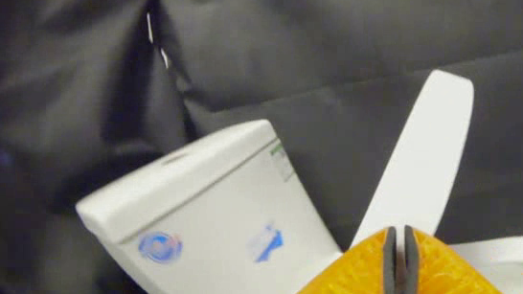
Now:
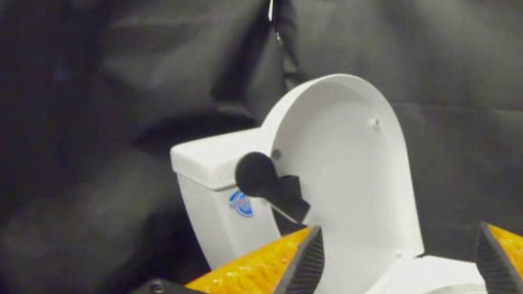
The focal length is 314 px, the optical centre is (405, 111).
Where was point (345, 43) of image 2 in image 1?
[233, 44]
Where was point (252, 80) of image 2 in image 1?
[147, 111]
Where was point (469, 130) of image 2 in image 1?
[392, 102]
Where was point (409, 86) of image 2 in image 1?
[313, 70]
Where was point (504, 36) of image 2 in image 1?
out of view
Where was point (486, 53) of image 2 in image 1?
[385, 15]
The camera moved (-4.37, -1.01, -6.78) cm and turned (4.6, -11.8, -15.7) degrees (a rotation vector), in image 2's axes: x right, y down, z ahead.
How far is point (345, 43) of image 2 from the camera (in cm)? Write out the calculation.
Match in image 1: (233, 44)
Lens distortion: too large to triangulate
Depth by eye ~ 75.4 cm
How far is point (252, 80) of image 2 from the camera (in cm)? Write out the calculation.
Match in image 1: (147, 111)
Lens distortion: too large to triangulate
Depth by eye ~ 63.1 cm
